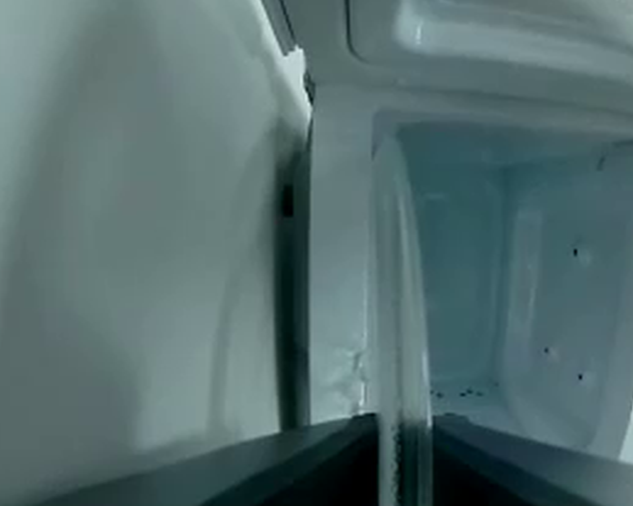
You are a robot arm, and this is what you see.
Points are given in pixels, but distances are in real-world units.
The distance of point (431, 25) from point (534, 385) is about 36.9 centimeters.
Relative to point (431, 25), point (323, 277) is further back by 6.7 centimeters.
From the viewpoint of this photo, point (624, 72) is 10.3 centimeters away.
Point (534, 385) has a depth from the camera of 33.4 centimeters.
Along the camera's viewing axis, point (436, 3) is 9.8 centimeters out.
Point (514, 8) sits 9.3 centimeters from the camera.
